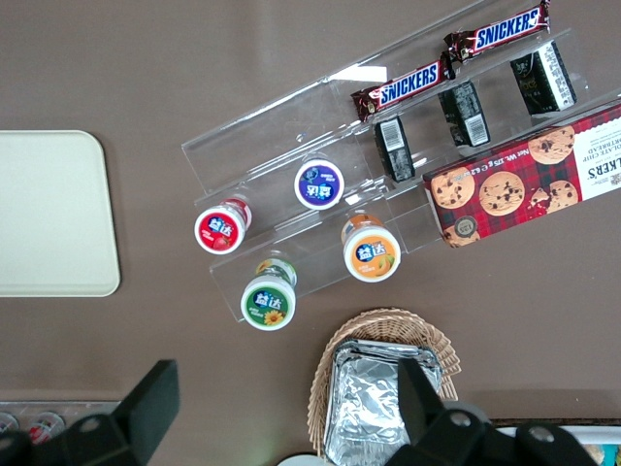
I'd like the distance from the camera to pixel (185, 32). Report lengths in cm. approximately 54.1 cm
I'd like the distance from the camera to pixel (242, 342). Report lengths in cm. approximately 62.9 cm
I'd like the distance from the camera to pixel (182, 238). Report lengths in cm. approximately 59.4 cm
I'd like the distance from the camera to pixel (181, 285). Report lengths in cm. approximately 61.3 cm
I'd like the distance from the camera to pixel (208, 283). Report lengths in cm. approximately 61.0 cm
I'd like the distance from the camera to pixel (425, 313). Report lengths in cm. approximately 61.9 cm
